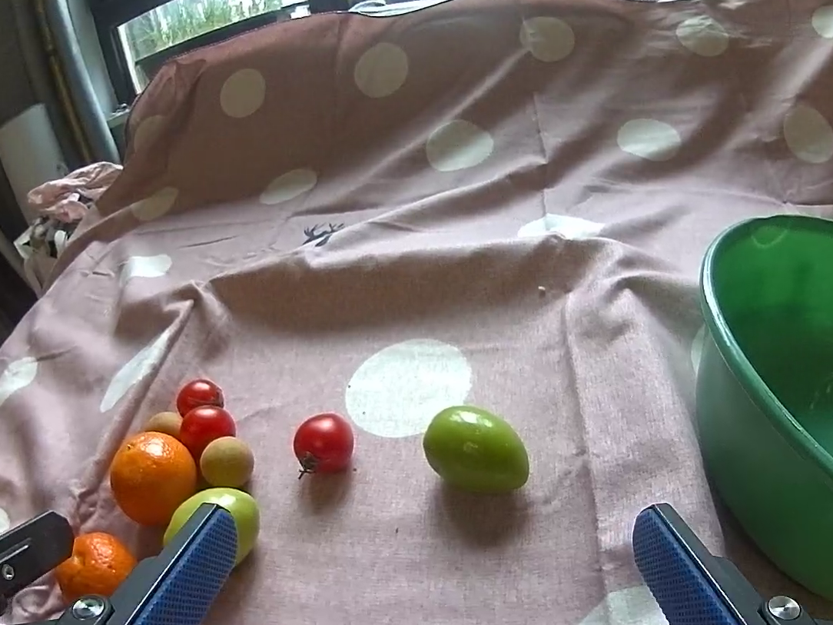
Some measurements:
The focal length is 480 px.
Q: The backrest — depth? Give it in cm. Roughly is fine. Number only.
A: 45
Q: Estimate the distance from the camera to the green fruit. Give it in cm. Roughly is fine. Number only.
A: 18
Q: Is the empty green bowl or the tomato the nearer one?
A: empty green bowl
